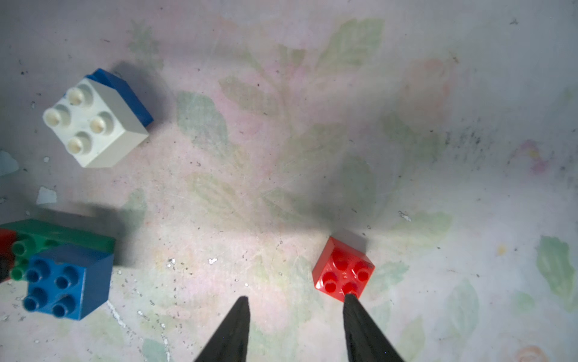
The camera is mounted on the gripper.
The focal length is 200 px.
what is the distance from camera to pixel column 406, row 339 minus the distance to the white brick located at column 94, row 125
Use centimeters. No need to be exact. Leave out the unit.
6
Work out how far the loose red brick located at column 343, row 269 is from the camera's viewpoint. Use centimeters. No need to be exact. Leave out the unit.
14
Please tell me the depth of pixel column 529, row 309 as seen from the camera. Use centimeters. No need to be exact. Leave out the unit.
16
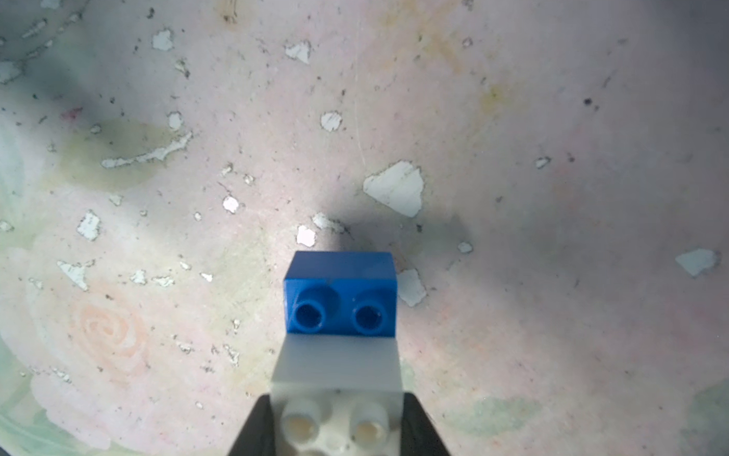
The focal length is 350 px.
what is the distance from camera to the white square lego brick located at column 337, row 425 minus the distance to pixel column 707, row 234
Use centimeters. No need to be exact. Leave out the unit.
-4
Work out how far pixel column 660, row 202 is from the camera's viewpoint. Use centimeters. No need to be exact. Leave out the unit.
13
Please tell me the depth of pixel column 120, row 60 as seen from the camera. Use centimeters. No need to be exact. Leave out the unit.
12
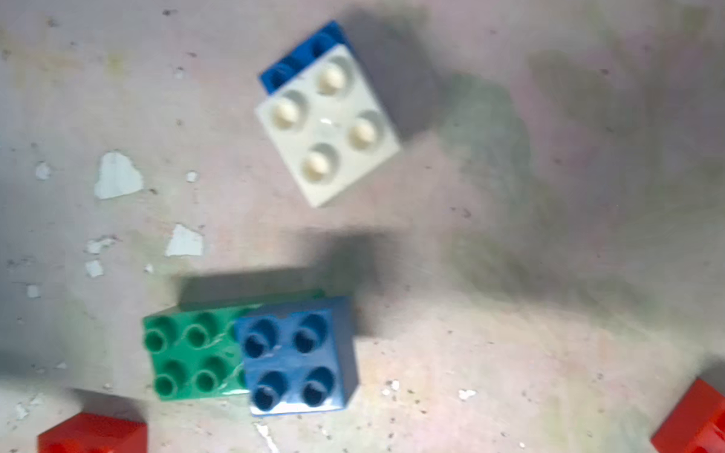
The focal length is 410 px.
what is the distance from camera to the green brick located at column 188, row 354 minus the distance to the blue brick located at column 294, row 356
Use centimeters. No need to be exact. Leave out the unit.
3
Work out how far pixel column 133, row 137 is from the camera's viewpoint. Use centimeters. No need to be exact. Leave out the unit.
19
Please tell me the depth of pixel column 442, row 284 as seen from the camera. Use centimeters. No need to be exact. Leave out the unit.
16
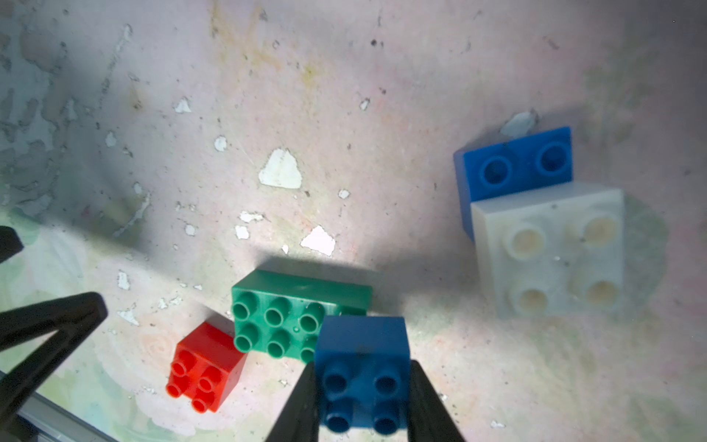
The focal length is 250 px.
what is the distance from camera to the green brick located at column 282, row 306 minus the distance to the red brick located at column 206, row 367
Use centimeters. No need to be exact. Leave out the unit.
-2
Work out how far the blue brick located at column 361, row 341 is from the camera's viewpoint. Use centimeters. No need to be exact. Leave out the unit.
9
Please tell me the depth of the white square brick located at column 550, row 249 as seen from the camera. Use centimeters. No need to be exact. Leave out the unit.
7
